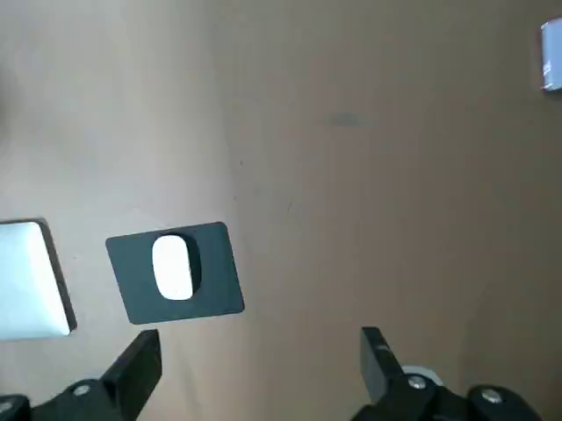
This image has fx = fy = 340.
Operator: Compute the depth of pixel (302,12) in camera coordinates.
Robot: 45.6 cm
Operator: Guess how far pixel (461,128) is from the lens.
Robot: 48.2 cm
Operator: what is distance of pixel (456,236) to the camera
Robot: 52.3 cm
Operator: which one is more distant pixel (270,338) or pixel (138,127)
Robot: Pixel (270,338)
